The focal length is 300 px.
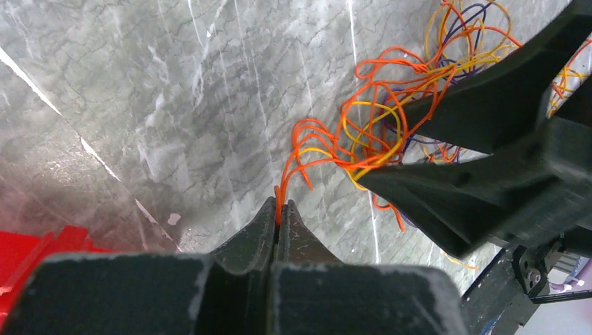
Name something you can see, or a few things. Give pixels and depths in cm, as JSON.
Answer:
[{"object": "grey marbled tabletop", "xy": [174, 105], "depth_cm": 16.4}]

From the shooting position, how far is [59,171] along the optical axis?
0.145 metres

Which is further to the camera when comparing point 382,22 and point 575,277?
point 575,277

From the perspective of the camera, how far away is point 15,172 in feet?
0.451

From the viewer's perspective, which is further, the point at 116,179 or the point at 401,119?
the point at 401,119

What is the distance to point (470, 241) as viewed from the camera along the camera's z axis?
0.159 meters

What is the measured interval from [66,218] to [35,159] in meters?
0.032

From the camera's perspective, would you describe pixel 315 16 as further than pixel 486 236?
Yes

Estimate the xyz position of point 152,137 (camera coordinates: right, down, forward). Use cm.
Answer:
(-7.7, -1.7, 16.1)

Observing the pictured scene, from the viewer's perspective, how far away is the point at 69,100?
0.467 ft

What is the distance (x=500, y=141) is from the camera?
0.625 ft

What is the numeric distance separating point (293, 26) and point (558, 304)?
20.46 inches

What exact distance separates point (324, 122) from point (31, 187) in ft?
0.540

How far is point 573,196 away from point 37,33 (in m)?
0.224

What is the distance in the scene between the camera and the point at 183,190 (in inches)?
6.79

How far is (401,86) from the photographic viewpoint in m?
0.233

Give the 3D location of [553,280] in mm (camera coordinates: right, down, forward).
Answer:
(355, 153, 410)

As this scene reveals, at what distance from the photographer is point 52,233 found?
141mm
